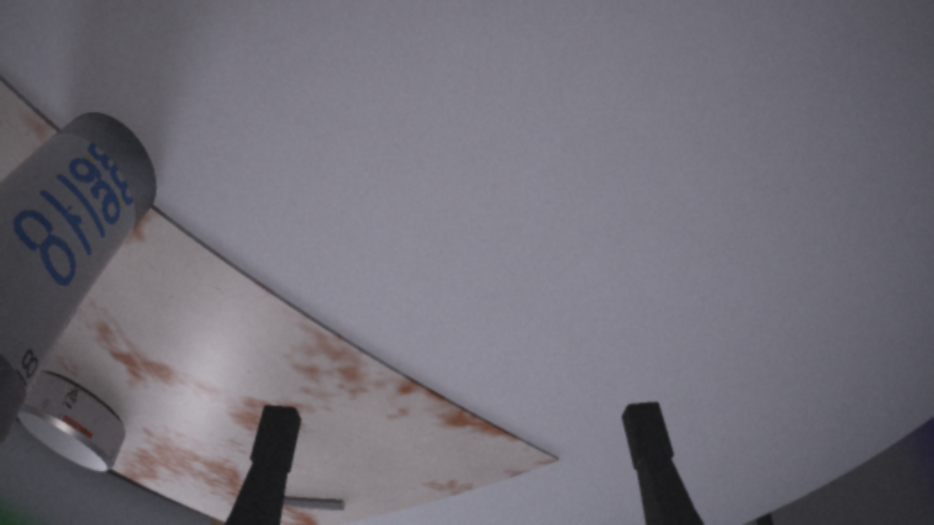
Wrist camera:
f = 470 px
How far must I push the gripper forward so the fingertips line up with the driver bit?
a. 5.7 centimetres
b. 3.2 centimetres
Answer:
a.
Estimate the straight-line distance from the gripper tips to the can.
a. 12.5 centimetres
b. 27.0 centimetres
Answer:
b.
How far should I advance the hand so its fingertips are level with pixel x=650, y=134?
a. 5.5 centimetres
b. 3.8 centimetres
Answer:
a.
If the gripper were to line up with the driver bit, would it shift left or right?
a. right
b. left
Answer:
b.
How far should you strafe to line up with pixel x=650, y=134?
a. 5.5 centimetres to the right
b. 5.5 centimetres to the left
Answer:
a.
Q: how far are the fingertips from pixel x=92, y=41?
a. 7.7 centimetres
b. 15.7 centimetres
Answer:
b.
